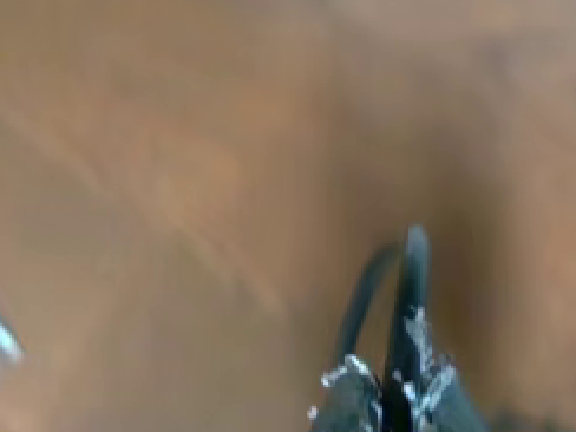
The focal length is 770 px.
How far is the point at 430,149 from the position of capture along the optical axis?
55.9cm

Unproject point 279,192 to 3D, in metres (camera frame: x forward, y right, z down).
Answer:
(0.610, -0.004, -0.019)

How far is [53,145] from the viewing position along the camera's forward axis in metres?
0.777

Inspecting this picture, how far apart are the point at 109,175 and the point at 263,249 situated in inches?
7.78

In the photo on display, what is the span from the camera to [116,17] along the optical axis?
0.832 meters

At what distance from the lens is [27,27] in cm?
88.7

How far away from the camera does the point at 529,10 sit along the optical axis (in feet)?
1.878

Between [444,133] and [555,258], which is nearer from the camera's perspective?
[555,258]

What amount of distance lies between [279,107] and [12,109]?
13.13 inches

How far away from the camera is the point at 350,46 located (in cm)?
64.8

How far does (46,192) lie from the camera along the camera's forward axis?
747 mm

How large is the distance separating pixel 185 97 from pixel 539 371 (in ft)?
1.360

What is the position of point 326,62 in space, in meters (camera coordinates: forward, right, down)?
(0.651, 0.035, -0.131)

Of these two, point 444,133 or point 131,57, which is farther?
point 131,57

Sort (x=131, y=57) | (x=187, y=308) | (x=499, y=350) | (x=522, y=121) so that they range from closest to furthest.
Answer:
(x=499, y=350) → (x=522, y=121) → (x=187, y=308) → (x=131, y=57)

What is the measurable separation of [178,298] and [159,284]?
2.5 centimetres

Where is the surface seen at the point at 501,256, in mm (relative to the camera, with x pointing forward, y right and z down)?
(493, 141, 26)

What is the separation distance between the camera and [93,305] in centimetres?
64.8

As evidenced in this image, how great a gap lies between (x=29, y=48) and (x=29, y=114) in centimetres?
10.4

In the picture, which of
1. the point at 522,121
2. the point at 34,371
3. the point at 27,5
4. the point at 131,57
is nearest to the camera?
the point at 522,121

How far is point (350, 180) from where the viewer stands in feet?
1.907

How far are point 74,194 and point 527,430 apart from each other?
46.2 cm
